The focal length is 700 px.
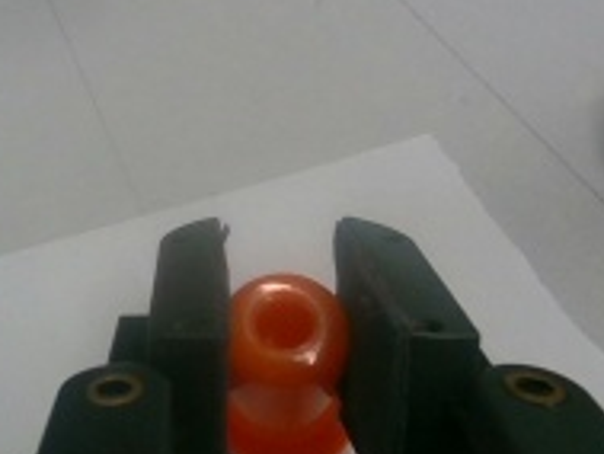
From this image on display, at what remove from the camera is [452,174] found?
0.525 ft

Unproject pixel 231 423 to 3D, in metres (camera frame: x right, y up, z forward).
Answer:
(-0.010, -0.026, 0.092)

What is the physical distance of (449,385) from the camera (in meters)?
0.07

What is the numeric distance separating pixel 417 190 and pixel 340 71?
0.04 m

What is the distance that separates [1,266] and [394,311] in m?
0.09

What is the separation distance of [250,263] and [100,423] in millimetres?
81

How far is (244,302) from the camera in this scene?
84 mm

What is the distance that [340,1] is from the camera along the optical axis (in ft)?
0.66

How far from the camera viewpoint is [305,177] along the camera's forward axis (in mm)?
157

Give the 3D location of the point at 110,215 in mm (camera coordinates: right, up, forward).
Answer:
(-42, 2, 147)

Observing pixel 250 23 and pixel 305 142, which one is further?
pixel 250 23

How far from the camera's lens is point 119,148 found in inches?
6.31

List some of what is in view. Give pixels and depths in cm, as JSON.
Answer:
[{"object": "orange stamp", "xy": [286, 382], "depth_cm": 8.3}]

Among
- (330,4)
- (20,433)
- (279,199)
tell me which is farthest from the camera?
(330,4)

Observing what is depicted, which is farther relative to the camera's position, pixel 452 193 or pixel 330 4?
pixel 330 4

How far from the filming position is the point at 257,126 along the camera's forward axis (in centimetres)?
16.7

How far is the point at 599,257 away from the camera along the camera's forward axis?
0.484 feet

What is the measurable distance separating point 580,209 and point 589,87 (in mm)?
42
